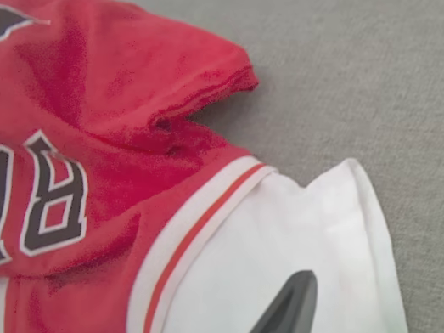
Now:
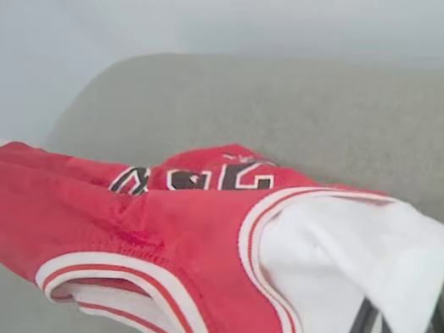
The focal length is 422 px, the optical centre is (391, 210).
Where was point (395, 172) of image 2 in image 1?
[406, 3]
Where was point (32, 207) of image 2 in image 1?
out of view
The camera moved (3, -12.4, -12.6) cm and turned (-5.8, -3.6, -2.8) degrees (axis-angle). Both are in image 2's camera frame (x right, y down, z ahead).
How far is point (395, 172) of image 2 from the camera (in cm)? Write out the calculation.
Match in image 1: (406, 3)
Lens distortion: small
With the camera's turn undone = (406, 3) rotated by (5.8, 3.6, 2.8) degrees = (446, -52)
Disparity in y = -52 - 172 = -224 px
Pixels from centre = -52 - 210 = -262 px
Depth = (focal length * move down - pixels from centre * move ahead) / disparity = (422 * (-12.4) - (-262) * (-12.6)) / (-224) = (-5232.8 - 3301.2) / (-224) = -8534 / (-224) = 38.1 cm
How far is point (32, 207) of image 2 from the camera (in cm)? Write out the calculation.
Match in image 1: out of view, so can't triangulate
Depth ~ 24.3 cm
